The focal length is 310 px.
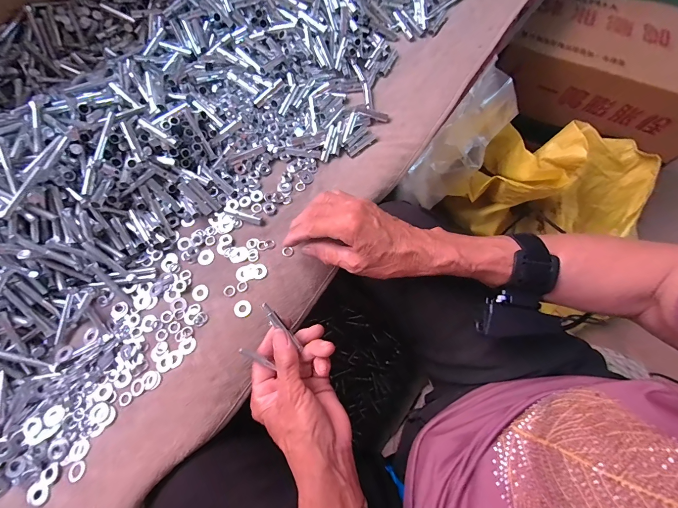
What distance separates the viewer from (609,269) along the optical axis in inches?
10.53

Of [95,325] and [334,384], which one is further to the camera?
[334,384]

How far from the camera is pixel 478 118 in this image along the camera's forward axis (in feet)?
1.61

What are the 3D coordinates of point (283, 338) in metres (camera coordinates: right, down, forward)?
(-0.051, 0.077, 0.289)

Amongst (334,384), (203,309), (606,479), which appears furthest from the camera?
(334,384)

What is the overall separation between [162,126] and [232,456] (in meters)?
0.34

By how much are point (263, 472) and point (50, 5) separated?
0.61 m

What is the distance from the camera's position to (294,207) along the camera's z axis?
37.1 centimetres

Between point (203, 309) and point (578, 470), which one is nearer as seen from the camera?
point (578, 470)

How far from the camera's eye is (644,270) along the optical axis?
261 mm

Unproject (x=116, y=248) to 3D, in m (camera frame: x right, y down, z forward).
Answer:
(-0.236, -0.006, 0.329)

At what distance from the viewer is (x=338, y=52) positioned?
417 millimetres

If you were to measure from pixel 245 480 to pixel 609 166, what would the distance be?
2.622 ft

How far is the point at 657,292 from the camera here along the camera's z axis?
258 millimetres

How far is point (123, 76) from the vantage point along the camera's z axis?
348 millimetres

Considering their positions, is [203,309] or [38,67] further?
[38,67]

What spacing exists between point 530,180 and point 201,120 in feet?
1.69

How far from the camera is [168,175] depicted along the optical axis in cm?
34.9

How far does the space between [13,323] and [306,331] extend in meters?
0.28

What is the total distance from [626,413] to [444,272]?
0.16 metres

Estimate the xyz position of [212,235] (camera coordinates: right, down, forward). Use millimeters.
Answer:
(-145, -21, 357)

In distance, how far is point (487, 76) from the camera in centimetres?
45.6

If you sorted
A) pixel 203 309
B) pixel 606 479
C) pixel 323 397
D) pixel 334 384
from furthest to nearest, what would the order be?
pixel 334 384 → pixel 203 309 → pixel 323 397 → pixel 606 479
